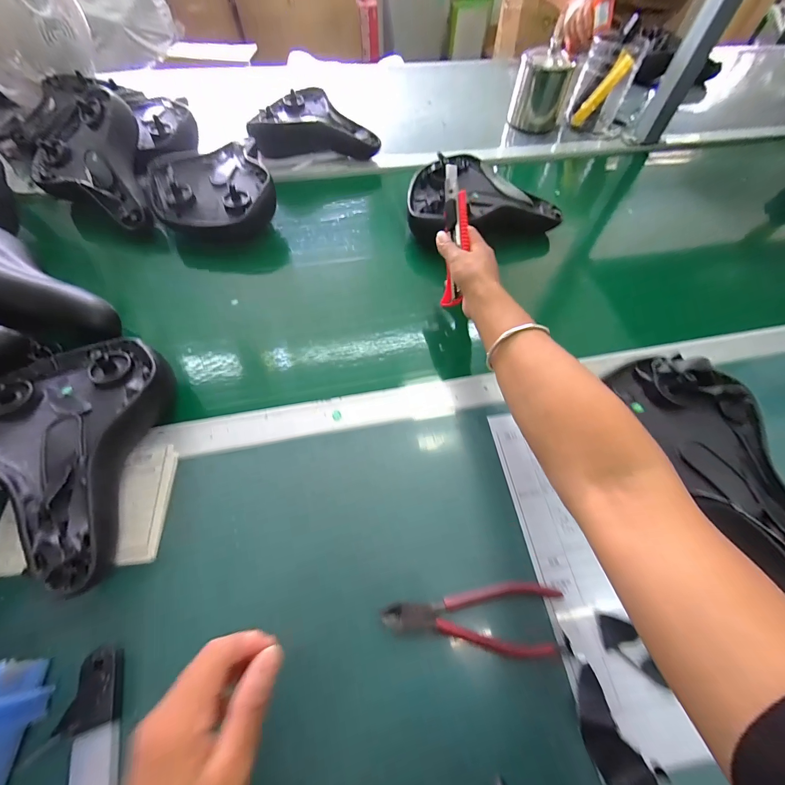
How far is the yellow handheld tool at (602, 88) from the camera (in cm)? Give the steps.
Edge pixels: (631, 54), (573, 128)
Real size parallel to the image plane ≈ 20.0 cm
Apparent size = √((631 - 573)² + (128 - 54)²) = 94 px
Focal length ≈ 340 px
Distance from the camera = focal length · real size / apparent size = 340 · 20.0 / 94 = 72.3 cm
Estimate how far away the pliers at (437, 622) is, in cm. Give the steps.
Edge pixels: (381, 612), (562, 650)
Real size parallel to the image plane ≈ 15.7 cm
Apparent size = √((562 - 381)² + (650 - 612)²) = 185 px
Distance from the camera = focal length · real size / apparent size = 340 · 15.7 / 185 = 28.9 cm
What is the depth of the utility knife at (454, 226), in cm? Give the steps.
Edge pixels: (456, 166), (451, 308)
Real size parallel to the image plane ≈ 17.8 cm
Apparent size = √((456 - 451)² + (308 - 166)²) = 142 px
Distance from the camera = focal length · real size / apparent size = 340 · 17.8 / 142 = 42.6 cm
